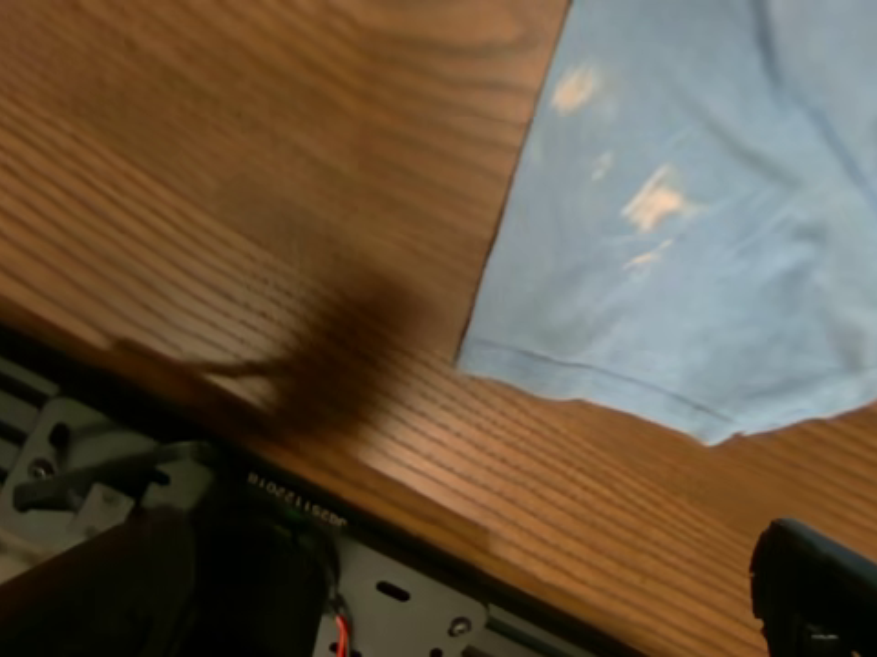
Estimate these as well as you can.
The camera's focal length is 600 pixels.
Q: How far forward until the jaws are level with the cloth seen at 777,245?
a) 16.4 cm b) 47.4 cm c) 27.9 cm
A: a
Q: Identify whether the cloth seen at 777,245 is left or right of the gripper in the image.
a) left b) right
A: b
